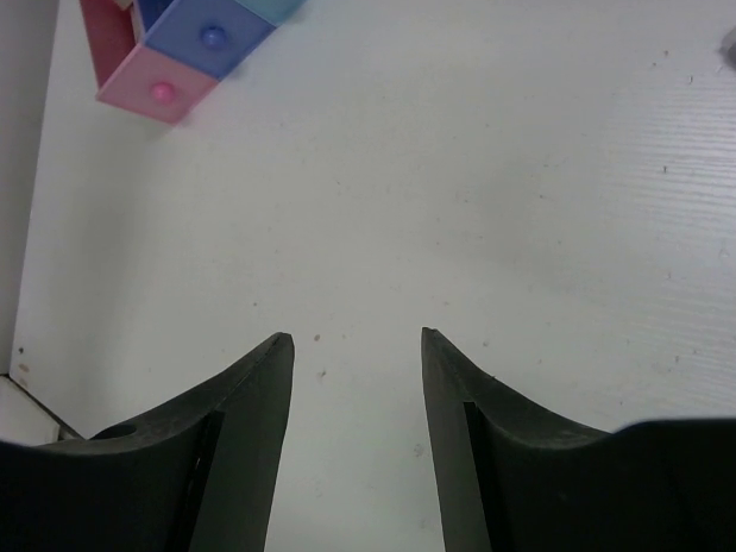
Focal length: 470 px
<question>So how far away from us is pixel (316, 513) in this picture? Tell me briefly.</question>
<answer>Roughly 34.2 cm.</answer>
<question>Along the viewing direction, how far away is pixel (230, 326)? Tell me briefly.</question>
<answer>That's 40.3 cm.</answer>
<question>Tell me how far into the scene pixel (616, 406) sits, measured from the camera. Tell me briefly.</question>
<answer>That's 23.7 cm.</answer>
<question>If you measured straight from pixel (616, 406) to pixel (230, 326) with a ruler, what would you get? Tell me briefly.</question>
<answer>roughly 29.7 cm</answer>
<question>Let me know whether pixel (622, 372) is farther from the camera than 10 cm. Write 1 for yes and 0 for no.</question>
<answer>1</answer>
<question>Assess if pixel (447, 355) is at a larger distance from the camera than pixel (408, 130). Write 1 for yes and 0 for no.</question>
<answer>0</answer>
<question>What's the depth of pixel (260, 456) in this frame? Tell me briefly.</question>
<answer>The depth is 10.6 cm.</answer>
